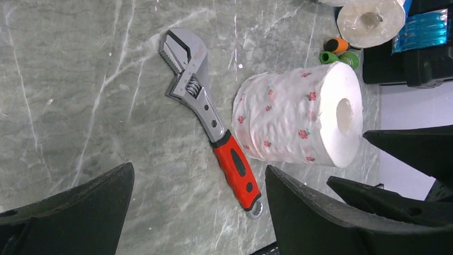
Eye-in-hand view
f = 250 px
1. Is the wrench at x=183, y=47 aligned with the gripper's pointing axis to within 1 cm?
(A) No
(B) Yes
(A)
2. Quick check: is the rose-print roll at x=296, y=121 to the left of the end effector?
(A) Yes
(B) No
(B)
3. Looking from the rose-print roll at x=296, y=121 in the image, is the wrench at x=183, y=47 up or down?
(A) down
(B) up
(B)
